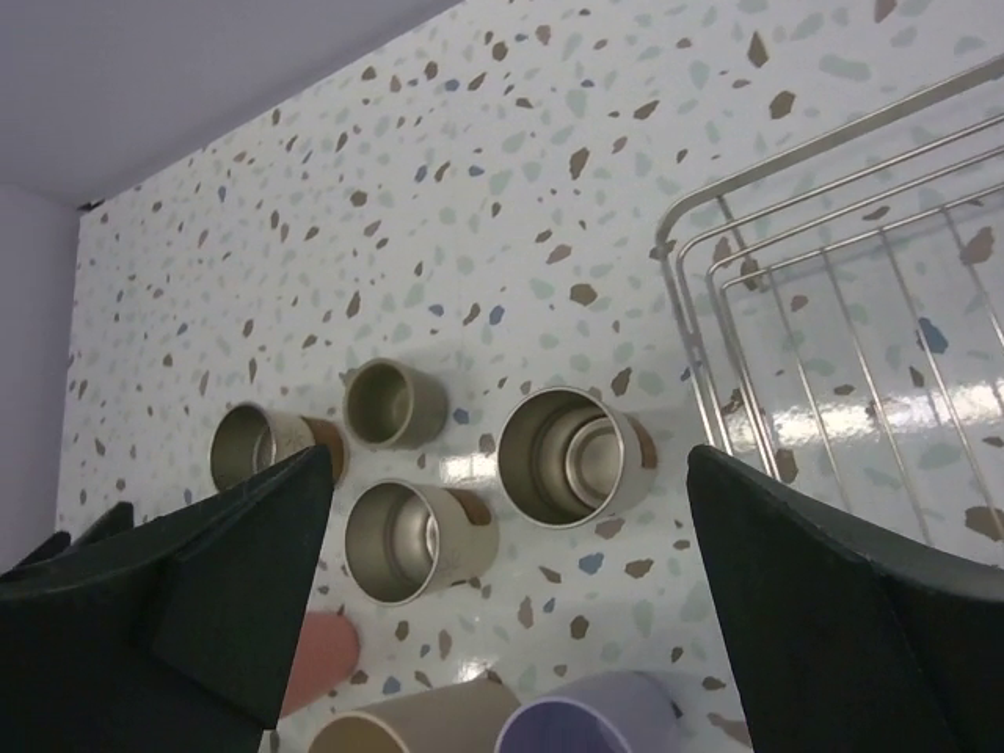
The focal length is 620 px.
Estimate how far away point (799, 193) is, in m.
0.378
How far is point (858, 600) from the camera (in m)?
0.073
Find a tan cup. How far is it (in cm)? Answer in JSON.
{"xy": [396, 403], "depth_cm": 48.8}
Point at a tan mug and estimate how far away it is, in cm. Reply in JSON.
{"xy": [256, 438], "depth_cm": 51.0}
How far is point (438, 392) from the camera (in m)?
0.469
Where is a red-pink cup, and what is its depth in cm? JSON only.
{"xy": [325, 659], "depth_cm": 44.6}
